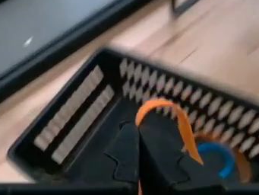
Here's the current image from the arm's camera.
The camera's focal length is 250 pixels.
less depth (the surface at (x=29, y=159) vs the surface at (x=59, y=35))	The surface at (x=29, y=159).
more distant of the surface at (x=242, y=174) / the surface at (x=250, y=55)	The surface at (x=250, y=55).
range to the black perforated basket seen at (x=68, y=114)	19.2 cm.
the surface at (x=43, y=162) z distance from camera	18.6 cm.
camera range to the surface at (x=111, y=75)	21.5 cm.
true distance the black perforated basket seen at (x=68, y=114) to the surface at (x=91, y=119)	2.8 cm.
line length the surface at (x=43, y=162) to the surface at (x=250, y=55)	20.8 cm.
the surface at (x=59, y=35) distance from the surface at (x=29, y=159)	15.5 cm.
